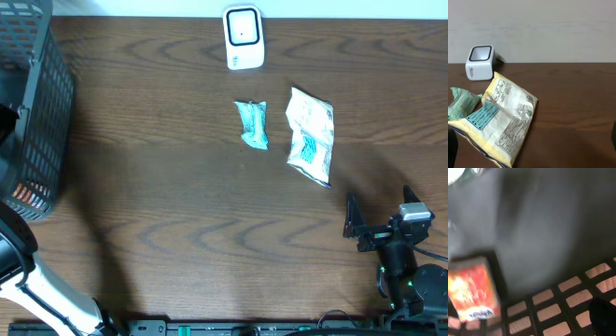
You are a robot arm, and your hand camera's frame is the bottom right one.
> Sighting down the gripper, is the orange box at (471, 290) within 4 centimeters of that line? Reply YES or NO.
NO
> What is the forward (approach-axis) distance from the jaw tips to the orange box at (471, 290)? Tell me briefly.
To be level with the orange box at (471, 290), the gripper must still advance 6.0 centimeters.
